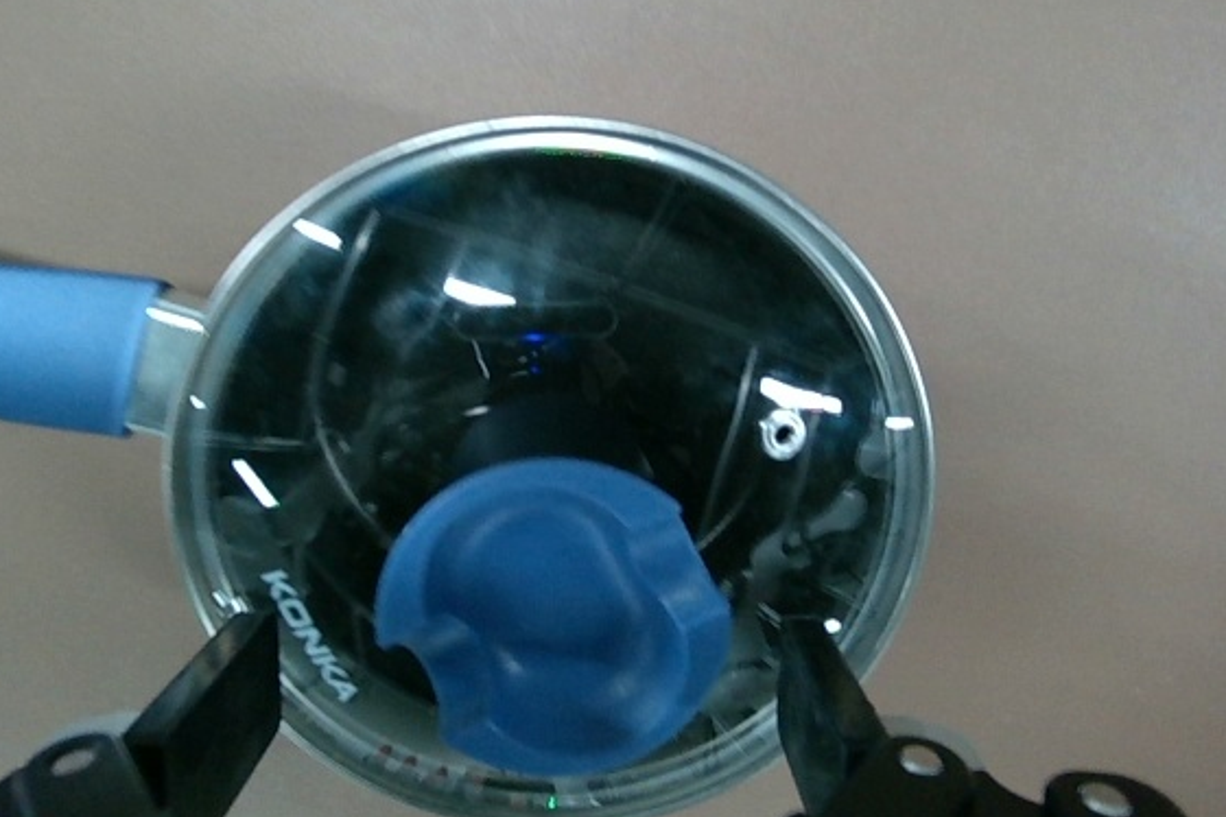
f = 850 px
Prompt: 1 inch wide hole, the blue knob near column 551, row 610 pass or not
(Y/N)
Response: N

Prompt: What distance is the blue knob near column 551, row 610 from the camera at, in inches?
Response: The blue knob near column 551, row 610 has a depth from the camera of 5.8 inches.

